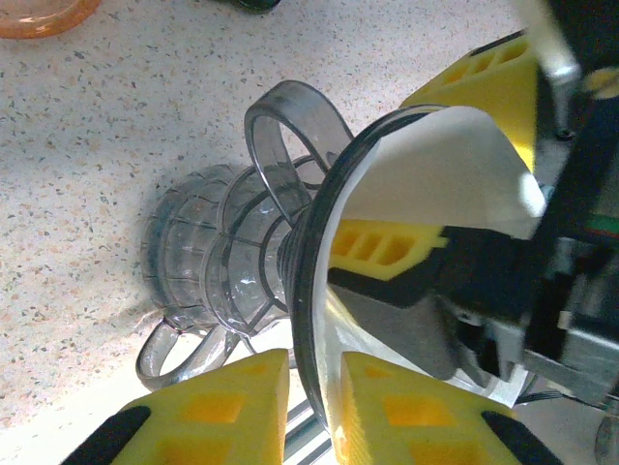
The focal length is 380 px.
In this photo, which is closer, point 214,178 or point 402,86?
point 214,178

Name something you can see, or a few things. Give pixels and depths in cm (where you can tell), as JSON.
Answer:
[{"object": "speckled table", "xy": [97, 126], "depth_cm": 21.0}, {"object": "dripper", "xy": [222, 262], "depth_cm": 15.4}, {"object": "white coffee filter", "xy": [435, 174]}]

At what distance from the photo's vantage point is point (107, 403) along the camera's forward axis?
0.216 meters

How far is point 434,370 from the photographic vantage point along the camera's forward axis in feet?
0.384

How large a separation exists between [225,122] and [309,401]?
0.675 ft

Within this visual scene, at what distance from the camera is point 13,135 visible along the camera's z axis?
0.189 metres

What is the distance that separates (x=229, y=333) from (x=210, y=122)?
0.143 metres

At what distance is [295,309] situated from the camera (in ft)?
0.277

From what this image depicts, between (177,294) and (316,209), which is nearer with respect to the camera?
(316,209)

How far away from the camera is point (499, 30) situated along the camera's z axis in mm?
434

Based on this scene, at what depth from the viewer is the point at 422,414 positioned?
0.230 ft

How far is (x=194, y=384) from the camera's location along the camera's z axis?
2.81 inches

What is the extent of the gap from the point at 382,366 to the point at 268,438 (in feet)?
0.095

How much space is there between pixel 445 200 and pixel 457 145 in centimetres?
2.6

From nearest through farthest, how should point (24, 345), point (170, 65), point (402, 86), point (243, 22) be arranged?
point (24, 345) → point (170, 65) → point (243, 22) → point (402, 86)

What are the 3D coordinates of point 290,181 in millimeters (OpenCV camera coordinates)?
(-7, -17, 131)

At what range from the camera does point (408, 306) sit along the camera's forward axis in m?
0.088

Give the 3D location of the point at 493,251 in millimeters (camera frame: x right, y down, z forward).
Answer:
(42, 4, 85)
